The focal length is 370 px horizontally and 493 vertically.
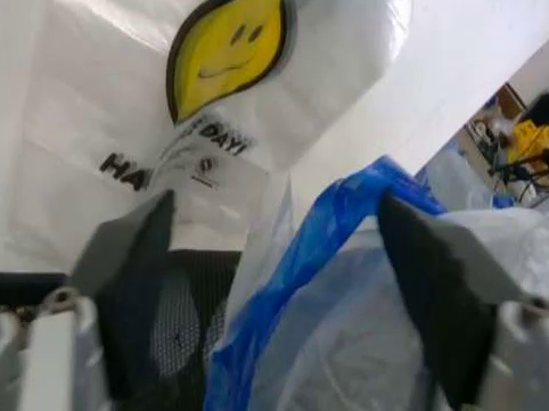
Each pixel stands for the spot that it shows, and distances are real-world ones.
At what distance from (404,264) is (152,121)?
0.657ft

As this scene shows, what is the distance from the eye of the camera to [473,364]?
89 mm

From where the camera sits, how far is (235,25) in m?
0.27

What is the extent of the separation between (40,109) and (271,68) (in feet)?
0.69

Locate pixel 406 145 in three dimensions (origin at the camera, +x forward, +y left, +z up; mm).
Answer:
(625, -215, 73)

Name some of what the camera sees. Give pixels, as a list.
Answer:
- blue handle [314, 248]

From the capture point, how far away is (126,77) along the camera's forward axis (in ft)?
0.82

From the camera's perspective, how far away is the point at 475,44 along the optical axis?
523 millimetres

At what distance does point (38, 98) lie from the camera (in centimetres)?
25.1

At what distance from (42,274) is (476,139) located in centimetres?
366.2

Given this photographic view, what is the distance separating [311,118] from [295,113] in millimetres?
18

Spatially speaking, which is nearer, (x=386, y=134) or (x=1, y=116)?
(x=1, y=116)

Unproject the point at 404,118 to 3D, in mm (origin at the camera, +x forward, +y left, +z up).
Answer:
(572, -195, 97)

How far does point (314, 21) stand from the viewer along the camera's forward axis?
345mm

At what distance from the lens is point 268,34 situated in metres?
0.34

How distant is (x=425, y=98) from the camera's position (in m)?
0.56

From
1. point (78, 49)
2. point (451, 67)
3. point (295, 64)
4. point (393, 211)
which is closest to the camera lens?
point (393, 211)

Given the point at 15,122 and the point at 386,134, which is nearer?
the point at 15,122
